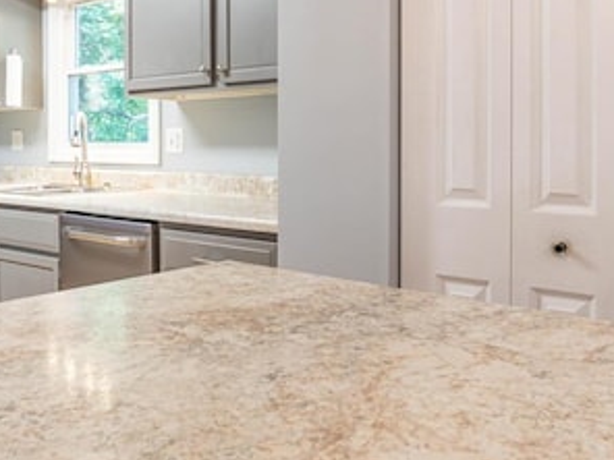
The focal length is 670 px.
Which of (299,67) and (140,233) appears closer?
(299,67)

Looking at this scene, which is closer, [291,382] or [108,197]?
[291,382]

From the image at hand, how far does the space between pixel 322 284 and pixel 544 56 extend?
2.87ft

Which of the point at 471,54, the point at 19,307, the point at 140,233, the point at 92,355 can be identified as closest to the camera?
the point at 92,355

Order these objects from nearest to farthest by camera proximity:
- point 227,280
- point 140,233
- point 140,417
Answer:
point 140,417 < point 227,280 < point 140,233

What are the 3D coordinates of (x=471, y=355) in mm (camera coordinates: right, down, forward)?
(163, 122, 687)

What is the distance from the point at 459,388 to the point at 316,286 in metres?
0.41

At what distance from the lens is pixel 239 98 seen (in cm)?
293

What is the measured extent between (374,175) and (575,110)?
52 centimetres

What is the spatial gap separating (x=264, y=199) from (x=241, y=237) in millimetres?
690

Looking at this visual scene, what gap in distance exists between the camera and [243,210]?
2424mm

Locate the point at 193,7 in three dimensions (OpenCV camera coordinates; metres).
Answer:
(-0.45, -0.88, 2.53)

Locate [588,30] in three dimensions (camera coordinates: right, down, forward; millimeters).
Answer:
(623, -446, 1457)

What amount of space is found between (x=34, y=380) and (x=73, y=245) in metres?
2.17

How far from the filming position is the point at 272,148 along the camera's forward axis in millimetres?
2824

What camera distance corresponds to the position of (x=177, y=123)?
3179mm

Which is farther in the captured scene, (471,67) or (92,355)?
(471,67)

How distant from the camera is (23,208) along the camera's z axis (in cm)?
292

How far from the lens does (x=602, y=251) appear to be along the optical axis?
4.93 ft

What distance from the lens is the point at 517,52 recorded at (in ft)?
5.07

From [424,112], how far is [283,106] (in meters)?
0.45

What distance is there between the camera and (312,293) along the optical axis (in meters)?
0.94

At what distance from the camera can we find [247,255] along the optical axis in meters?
2.14
